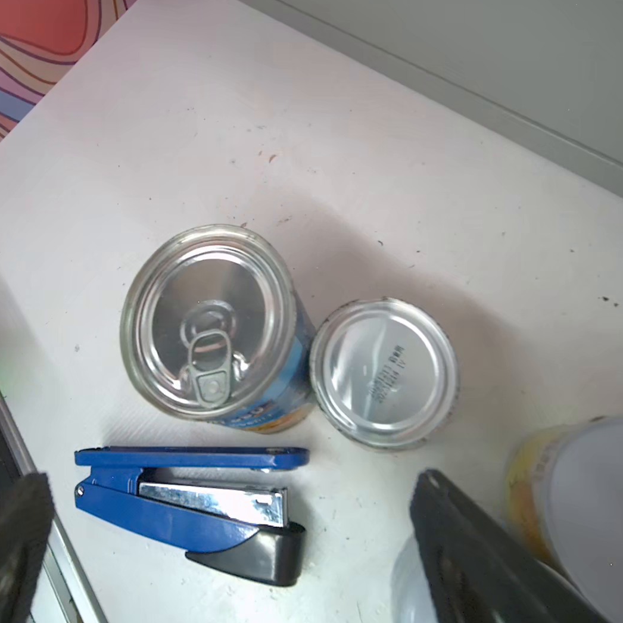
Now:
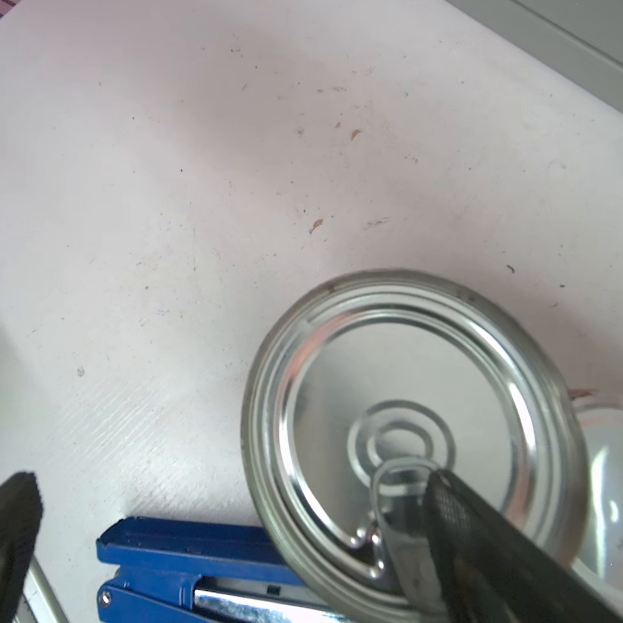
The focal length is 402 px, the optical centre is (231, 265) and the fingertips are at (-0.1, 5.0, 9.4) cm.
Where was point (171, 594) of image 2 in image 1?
[123, 485]
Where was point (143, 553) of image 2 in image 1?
[105, 454]
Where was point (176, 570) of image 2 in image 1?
[126, 466]
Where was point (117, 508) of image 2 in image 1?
[98, 441]
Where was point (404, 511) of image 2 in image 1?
[204, 359]
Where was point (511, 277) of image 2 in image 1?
[380, 248]
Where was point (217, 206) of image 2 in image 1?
[173, 222]
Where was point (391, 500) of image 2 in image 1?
[199, 354]
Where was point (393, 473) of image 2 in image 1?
[203, 340]
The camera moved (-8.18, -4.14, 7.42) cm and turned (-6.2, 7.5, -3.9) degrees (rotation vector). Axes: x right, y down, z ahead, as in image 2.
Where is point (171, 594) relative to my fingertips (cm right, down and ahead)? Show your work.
In image 1: (123, 485)
Lens distortion: small
With the camera's turn undone = (123, 485) rotated by (6.2, -7.5, 3.9) degrees = (58, 431)
Disparity in y = 431 - 594 = -163 px
Pixels from centre = 431 - 265 = 166 px
Depth = (focal length * move down - pixels from centre * move ahead) / disparity = (402 * (-4.14) - 166 * 7.42) / (-163) = (-1664.28 - 1231.72) / (-163) = -2896 / (-163) = 17.8 cm
Right of the camera ~ -2.6 cm
Down from the camera ~ 13.7 cm
Offset = (right, down, depth) - fingertips = (-2.6, 13.7, 17.8) - (-0.1, 5.0, 9.4) = (-2.5, 8.7, 8.4) cm
Between the fingers? no
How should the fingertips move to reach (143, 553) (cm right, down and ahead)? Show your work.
In image 1: (105, 454)
Lens distortion: small
With the camera's turn undone = (105, 454) rotated by (6.2, -7.5, 3.9) degrees = (40, 401)
Disparity in y = 401 - 553 = -152 px
Pixels from centre = 401 - 265 = 136 px
Depth = (focal length * move down - pixels from centre * move ahead) / disparity = (402 * (-4.14) - 136 * 7.42) / (-152) = (-1664.28 - 1009.12) / (-152) = -2673.4 / (-152) = 17.6 cm
Right of the camera ~ -3.8 cm
Down from the camera ~ 11.8 cm
Offset = (right, down, depth) - fingertips = (-3.8, 11.8, 17.6) - (-0.1, 5.0, 9.4) = (-3.7, 6.8, 8.2) cm
Between the fingers? no
